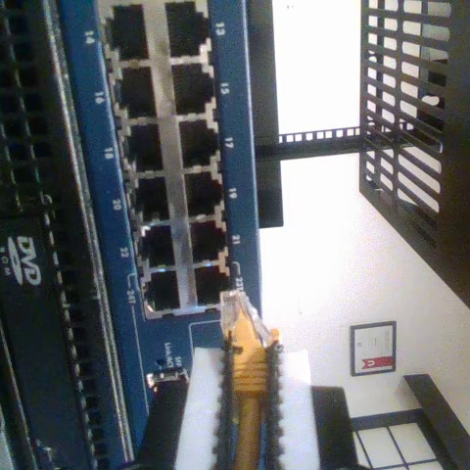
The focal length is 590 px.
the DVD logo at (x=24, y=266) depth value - 15 centimeters.
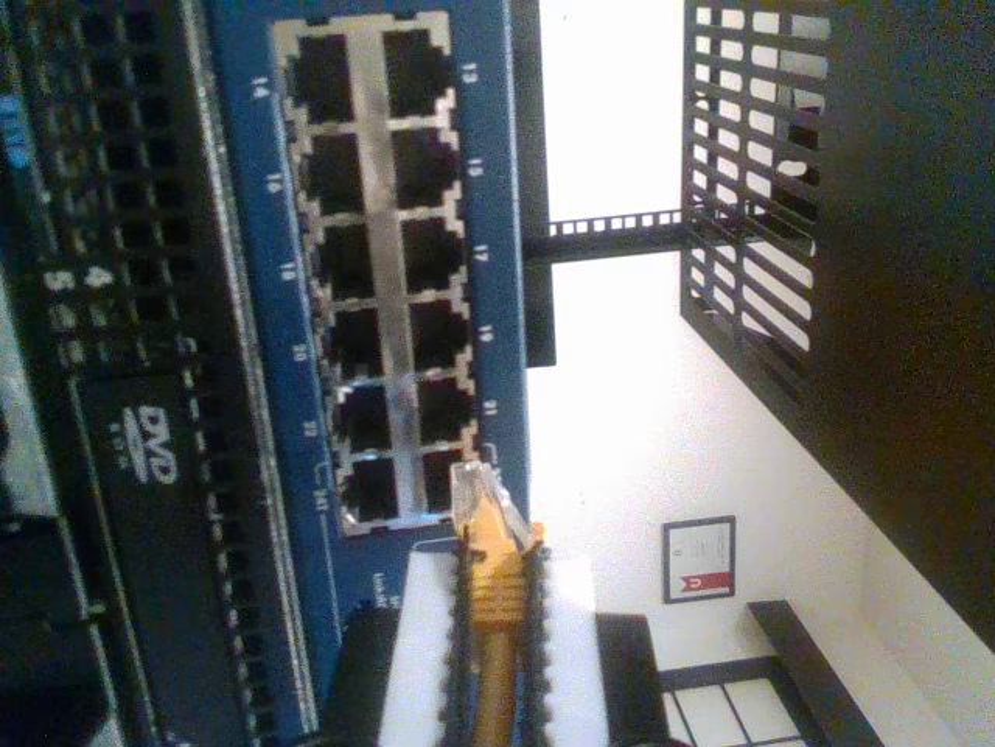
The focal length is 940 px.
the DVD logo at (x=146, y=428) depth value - 15 centimeters.
